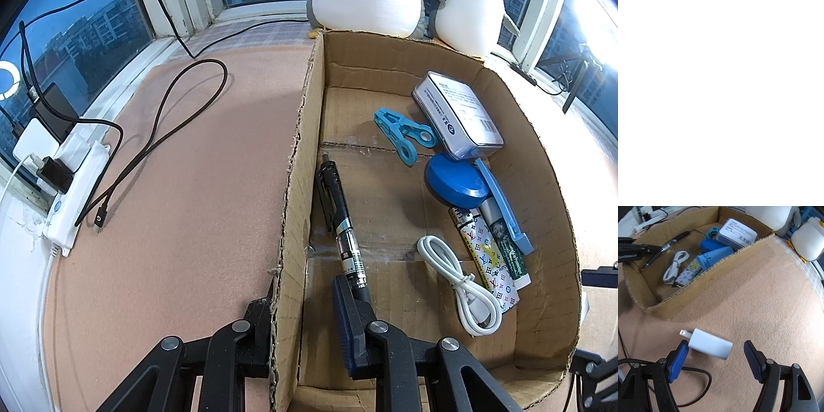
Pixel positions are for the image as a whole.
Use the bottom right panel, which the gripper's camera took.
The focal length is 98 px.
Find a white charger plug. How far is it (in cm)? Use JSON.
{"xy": [709, 344], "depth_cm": 10.4}
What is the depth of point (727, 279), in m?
0.156
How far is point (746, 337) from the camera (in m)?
0.143
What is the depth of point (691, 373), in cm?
12.9
